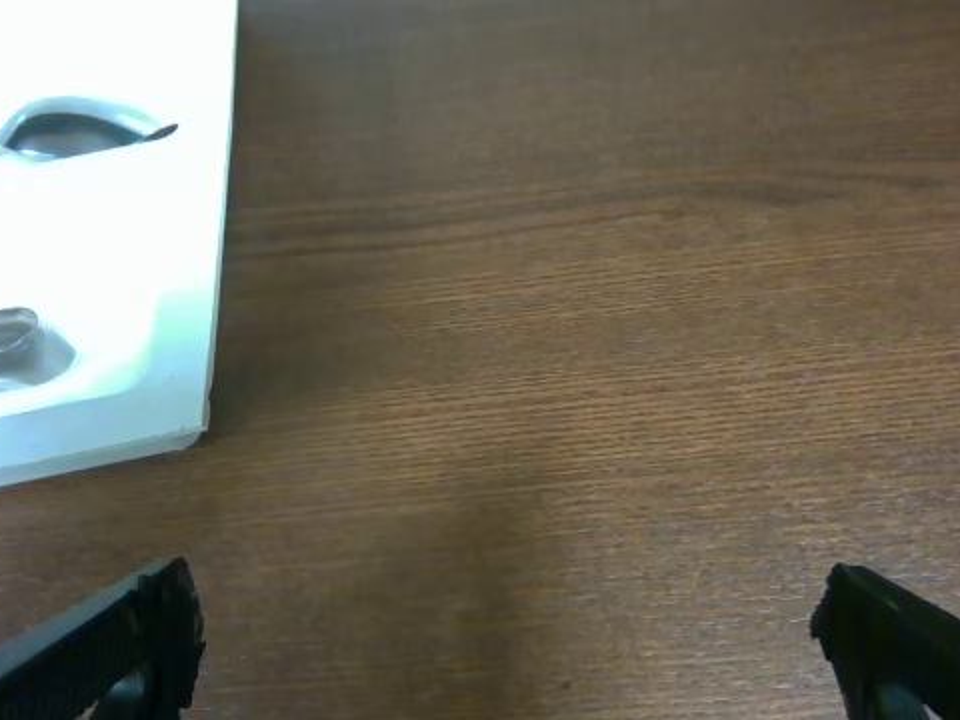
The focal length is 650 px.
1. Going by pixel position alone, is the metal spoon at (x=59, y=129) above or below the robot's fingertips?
above
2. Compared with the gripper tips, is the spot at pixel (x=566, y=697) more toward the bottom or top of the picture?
bottom
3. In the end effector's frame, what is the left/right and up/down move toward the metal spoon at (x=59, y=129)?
19.5 centimeters to the left and 4.6 centimeters up
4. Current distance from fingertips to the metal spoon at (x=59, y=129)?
29.7 centimeters
